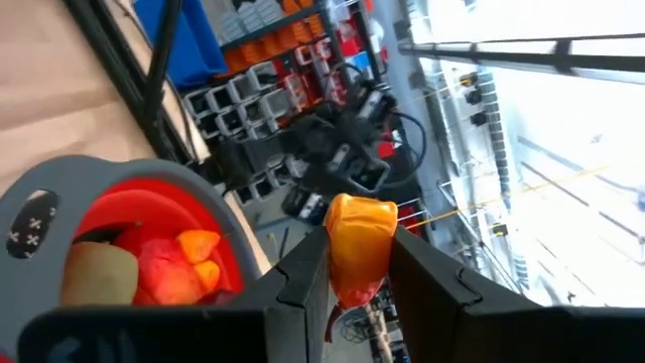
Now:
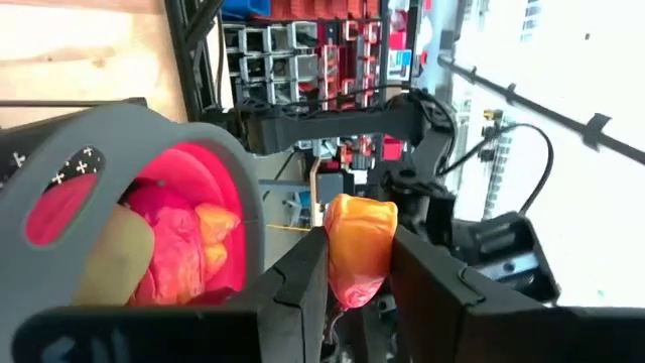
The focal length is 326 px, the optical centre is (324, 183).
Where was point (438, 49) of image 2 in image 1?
[396, 41]
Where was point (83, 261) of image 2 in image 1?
[62, 268]
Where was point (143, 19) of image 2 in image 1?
[102, 110]
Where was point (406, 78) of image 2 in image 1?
[370, 77]
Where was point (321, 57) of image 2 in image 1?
[287, 89]
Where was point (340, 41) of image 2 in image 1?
[301, 68]
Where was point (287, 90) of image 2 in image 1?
[267, 129]
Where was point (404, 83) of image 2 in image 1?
[368, 82]
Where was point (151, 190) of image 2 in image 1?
[132, 231]
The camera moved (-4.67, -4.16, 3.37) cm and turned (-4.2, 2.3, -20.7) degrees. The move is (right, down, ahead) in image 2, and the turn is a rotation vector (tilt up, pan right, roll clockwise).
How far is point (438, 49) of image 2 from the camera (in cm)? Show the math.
Same point in image 1: (396, 41)
Lens distortion: small
Without the rotation = (396, 41) rotated by (4.2, -2.3, 20.7) degrees = (435, 47)
Parallax in x = 435 − 438 = -3 px, too small to triangulate
Depth ≈ 464.1 cm
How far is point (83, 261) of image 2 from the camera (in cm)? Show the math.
Same point in image 1: (62, 268)
Lens distortion: small
Without the rotation = (62, 268) rotated by (4.2, -2.3, 20.7) degrees = (32, 143)
Parallax in y = 143 − 261 = -118 px
Pixels from centre = 143 − 183 = -40 px
Depth = (focal length × move down − pixels from centre × move ahead) ÷ parallax = (326 × (-4.16) − (-40) × 3.37) ÷ (-118) = (-1356.16 − (-134.8)) ÷ (-118) = -1221.36 ÷ (-118) = 10.4 cm
